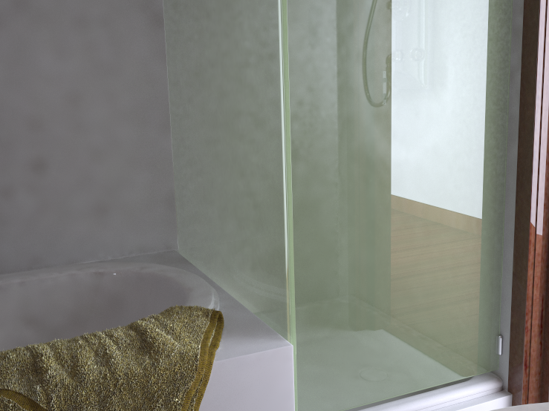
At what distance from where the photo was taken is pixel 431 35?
181cm

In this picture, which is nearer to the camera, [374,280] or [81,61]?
[374,280]

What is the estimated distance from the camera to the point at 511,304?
2.06 meters

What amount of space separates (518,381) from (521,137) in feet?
2.46

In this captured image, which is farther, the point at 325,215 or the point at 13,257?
the point at 13,257

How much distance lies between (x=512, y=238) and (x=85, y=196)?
1500mm

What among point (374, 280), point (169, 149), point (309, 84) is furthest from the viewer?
point (169, 149)

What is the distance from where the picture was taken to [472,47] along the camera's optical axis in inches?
73.8

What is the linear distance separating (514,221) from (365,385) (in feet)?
2.16

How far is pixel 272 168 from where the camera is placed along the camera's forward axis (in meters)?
1.74

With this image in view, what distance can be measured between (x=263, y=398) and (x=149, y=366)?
0.33 m

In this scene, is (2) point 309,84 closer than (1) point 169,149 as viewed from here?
Yes

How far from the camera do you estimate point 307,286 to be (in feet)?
5.84

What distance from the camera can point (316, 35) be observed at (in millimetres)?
1661

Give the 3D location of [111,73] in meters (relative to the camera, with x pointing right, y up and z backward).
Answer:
(-0.61, 0.49, -2.42)

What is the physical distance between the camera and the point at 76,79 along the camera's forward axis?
7.77ft

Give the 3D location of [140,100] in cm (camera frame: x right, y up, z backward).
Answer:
(-51, 40, -248)

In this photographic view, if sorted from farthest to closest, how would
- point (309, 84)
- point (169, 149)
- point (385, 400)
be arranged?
point (169, 149) → point (385, 400) → point (309, 84)

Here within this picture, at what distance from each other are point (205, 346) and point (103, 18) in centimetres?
133

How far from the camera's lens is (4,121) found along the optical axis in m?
2.29

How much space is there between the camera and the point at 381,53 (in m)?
1.75

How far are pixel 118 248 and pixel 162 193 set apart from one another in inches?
10.9

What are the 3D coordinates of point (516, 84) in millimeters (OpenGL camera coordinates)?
(698, 351, -1934)
